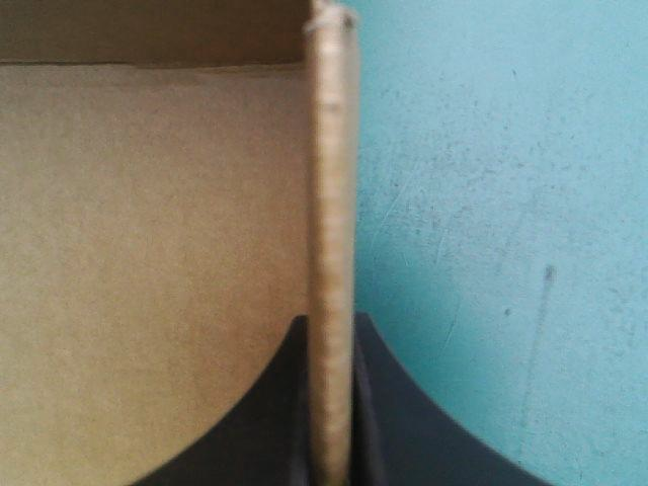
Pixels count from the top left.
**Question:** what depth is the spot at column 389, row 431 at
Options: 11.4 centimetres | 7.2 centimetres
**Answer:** 7.2 centimetres

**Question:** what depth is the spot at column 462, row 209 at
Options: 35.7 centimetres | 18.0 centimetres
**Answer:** 35.7 centimetres

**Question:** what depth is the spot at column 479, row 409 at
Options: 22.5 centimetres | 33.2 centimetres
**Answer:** 33.2 centimetres

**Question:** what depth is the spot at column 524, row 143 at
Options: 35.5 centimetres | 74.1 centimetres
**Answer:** 35.5 centimetres

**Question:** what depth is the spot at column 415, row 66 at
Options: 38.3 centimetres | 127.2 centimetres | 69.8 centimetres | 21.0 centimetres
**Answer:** 38.3 centimetres

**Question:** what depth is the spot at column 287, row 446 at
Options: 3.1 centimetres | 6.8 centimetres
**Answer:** 6.8 centimetres

